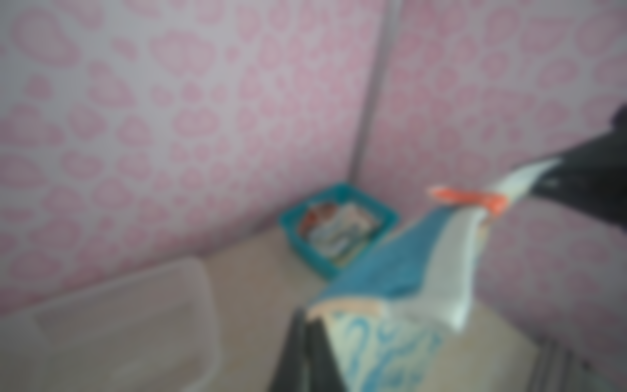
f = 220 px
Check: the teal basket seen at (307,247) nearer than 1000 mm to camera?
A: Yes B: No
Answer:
A
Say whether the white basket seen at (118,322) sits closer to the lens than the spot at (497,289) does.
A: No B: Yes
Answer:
B
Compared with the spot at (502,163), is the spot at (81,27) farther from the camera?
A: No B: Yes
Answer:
A
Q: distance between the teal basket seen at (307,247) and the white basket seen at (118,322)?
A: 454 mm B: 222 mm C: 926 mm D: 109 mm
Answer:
A
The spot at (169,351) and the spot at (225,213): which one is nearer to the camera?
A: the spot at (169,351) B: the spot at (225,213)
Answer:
A
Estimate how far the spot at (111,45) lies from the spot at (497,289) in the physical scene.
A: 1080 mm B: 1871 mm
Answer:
A
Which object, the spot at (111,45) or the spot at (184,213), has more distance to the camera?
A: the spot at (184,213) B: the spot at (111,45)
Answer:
A
